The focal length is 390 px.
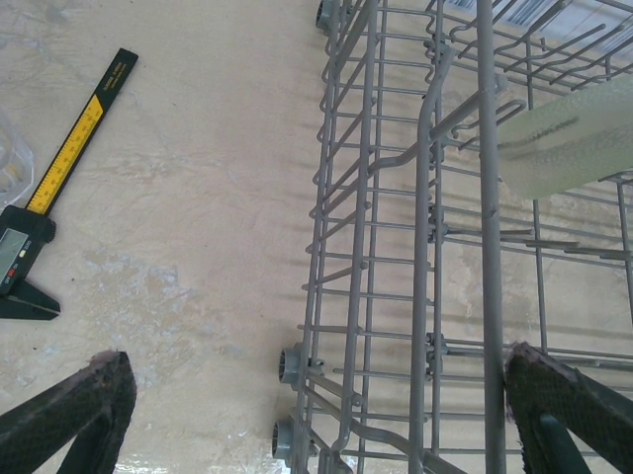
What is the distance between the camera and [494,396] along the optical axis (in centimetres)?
9.3

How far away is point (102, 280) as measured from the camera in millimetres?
293

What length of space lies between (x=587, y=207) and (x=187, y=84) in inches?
17.66

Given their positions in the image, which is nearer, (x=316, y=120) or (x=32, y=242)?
(x=32, y=242)

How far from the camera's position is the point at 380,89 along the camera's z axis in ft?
1.25

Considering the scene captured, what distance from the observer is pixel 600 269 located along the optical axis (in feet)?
1.37

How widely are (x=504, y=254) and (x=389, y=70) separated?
8.90 inches

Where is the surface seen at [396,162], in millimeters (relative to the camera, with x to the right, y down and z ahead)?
(38, -33, 175)

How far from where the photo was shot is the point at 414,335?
13.6 centimetres

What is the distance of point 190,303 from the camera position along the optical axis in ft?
1.00

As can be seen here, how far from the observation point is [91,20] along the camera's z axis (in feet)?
1.11

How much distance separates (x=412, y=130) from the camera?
0.39 metres

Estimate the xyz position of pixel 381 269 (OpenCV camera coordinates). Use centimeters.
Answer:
(6.3, 3.2, 35.3)

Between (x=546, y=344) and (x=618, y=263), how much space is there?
148 millimetres

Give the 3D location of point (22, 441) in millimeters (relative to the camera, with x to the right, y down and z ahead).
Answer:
(-46, 33, 60)

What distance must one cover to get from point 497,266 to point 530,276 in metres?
0.34

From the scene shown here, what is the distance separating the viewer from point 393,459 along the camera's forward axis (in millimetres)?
299

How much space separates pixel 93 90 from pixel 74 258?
145mm

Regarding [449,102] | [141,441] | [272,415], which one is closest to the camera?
[141,441]

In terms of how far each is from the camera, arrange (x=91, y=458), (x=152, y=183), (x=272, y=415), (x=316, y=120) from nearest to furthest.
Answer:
(x=91, y=458), (x=272, y=415), (x=152, y=183), (x=316, y=120)

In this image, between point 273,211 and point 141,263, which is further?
point 273,211

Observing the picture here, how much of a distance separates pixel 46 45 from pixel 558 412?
42.0cm

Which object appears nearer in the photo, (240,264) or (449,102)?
(240,264)
